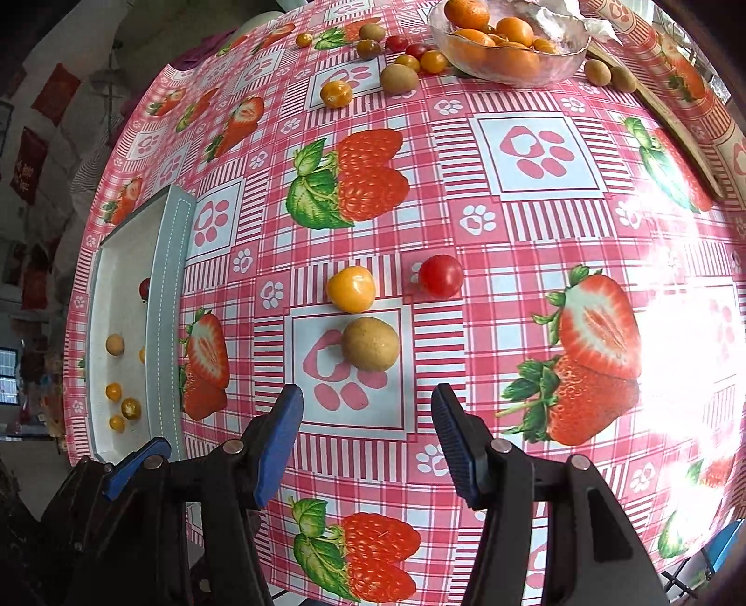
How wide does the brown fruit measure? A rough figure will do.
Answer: about 3 cm
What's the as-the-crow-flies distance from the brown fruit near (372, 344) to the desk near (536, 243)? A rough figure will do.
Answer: about 10 cm
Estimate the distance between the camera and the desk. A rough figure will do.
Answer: about 12 cm
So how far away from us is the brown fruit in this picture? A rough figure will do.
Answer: about 13 cm
